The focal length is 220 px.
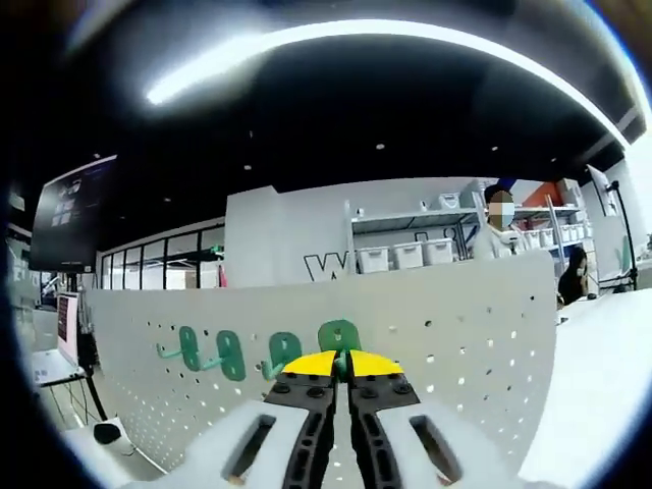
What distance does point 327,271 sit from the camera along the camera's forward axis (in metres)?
2.640

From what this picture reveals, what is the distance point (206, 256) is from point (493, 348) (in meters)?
4.210

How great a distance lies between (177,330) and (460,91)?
2.627 m

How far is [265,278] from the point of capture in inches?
101.05

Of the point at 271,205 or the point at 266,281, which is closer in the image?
the point at 266,281

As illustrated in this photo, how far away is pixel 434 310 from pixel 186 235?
4.696 meters

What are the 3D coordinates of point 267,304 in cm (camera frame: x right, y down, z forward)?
(-5.3, 4.0, 15.1)

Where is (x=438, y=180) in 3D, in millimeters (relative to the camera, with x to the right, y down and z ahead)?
(1452, -1014, 2788)

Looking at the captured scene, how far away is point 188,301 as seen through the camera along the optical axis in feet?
0.525

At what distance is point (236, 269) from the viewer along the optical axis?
2.586 m

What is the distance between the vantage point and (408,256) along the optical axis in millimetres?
2095

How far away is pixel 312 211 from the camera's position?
2.828 metres

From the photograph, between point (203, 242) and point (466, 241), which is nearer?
point (466, 241)

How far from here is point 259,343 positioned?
0.146m

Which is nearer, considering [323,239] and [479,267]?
[479,267]

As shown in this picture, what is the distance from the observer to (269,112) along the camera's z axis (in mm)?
1775

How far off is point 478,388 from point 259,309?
0.187m
